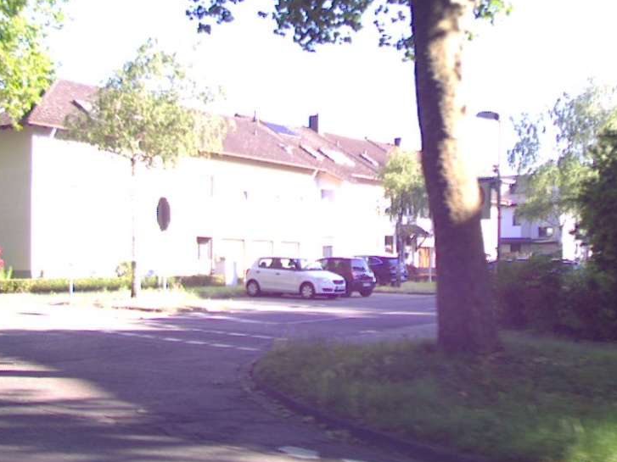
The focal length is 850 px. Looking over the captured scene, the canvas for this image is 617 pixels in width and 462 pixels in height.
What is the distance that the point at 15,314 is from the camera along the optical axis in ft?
72.5

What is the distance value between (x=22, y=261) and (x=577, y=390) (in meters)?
31.0

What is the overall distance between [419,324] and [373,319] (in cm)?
192

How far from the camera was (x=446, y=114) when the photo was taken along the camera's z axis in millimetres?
8989

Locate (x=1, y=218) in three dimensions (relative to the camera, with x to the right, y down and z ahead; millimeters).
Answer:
(-13220, -527, 36229)

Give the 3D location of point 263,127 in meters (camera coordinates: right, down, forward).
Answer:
(-2.92, -6.47, 54.61)

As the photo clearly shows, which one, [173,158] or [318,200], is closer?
[173,158]

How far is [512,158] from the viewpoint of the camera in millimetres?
58321

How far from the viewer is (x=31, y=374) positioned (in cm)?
1062

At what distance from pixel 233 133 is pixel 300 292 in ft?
20.0

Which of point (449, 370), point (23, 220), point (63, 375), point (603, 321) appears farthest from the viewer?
point (23, 220)

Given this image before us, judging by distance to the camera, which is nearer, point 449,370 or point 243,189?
point 449,370

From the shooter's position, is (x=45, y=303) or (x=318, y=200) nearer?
(x=45, y=303)

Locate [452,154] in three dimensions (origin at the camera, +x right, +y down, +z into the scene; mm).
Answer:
(1522, -782, 8988)

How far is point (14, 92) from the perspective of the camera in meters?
27.3

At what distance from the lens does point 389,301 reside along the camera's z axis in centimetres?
3130

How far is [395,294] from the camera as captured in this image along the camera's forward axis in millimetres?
35376

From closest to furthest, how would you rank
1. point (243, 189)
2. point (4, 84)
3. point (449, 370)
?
1. point (449, 370)
2. point (4, 84)
3. point (243, 189)

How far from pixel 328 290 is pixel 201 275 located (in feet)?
50.6

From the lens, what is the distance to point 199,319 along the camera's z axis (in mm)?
21266

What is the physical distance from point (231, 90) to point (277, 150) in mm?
25198

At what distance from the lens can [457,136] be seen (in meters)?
9.03

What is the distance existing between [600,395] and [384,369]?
2.10 m
